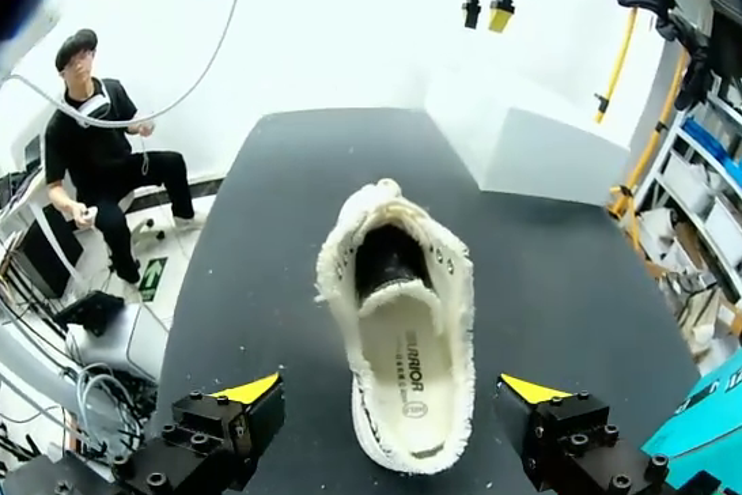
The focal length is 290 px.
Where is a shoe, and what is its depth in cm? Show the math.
Position in the image: (393, 271)
Edge pixels: (340, 327), (470, 327)
Apparent size = 470 - 340 = 130 px
True size ≈ 7.7 cm
Distance = focal length * true size / apparent size = 290 * 7.7 / 130 = 17.2 cm
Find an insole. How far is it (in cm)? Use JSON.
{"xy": [408, 355], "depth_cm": 20.8}
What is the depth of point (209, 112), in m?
1.120
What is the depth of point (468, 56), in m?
1.116
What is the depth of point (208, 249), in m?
0.280
